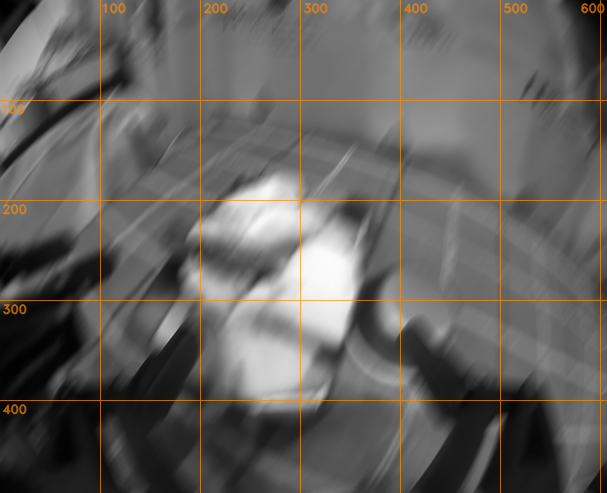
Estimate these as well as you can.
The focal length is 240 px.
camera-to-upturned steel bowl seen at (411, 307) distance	19.6 cm
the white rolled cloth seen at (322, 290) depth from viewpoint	17.4 cm
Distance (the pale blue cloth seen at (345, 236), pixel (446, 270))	15.7 cm
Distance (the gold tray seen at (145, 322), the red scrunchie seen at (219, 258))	9.8 cm
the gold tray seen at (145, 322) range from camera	18.3 cm
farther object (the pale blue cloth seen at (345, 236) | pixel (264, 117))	pixel (264, 117)
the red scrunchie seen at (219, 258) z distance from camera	20.5 cm
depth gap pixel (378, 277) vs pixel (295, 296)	5.6 cm
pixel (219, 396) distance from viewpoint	17.3 cm
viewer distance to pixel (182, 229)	21.5 cm
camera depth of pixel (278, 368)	17.2 cm
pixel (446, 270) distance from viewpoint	27.2 cm
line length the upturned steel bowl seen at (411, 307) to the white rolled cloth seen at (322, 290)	8.7 cm
